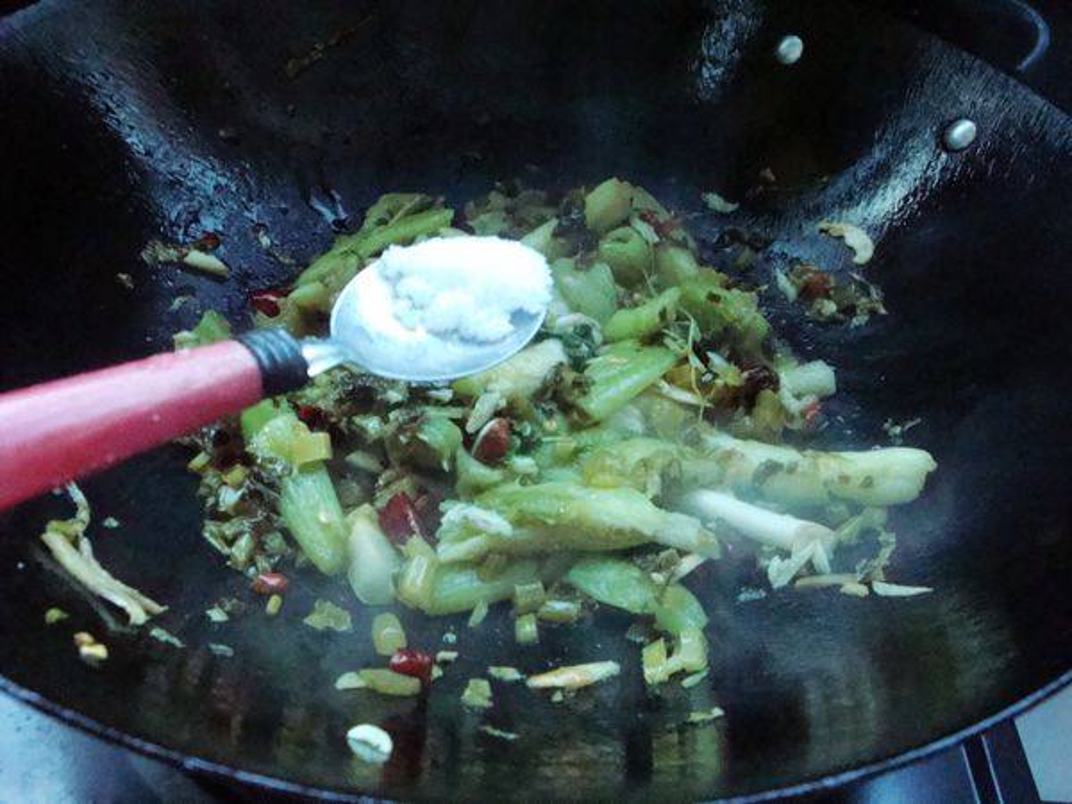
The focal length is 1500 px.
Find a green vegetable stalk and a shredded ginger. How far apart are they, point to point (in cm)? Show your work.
Green vegetable stalk: at (563, 522), depth ≈ 36.1 cm
Shredded ginger: at (88, 565), depth ≈ 33.5 cm
Difference across the image ≈ 10.7 cm
Depth difference = 36.1 − 33.5 = 2.6 cm
Total distance = √(difference across the image² + depth difference²) = √(10.7² + 2.6²) = 11.0 cm
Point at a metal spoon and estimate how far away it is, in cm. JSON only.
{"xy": [422, 351], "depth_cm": 37.9}
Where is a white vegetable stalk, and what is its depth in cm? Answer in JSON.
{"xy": [817, 472], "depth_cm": 39.0}
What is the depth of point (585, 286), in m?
0.430
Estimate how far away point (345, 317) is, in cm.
38.1
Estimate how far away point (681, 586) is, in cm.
36.9
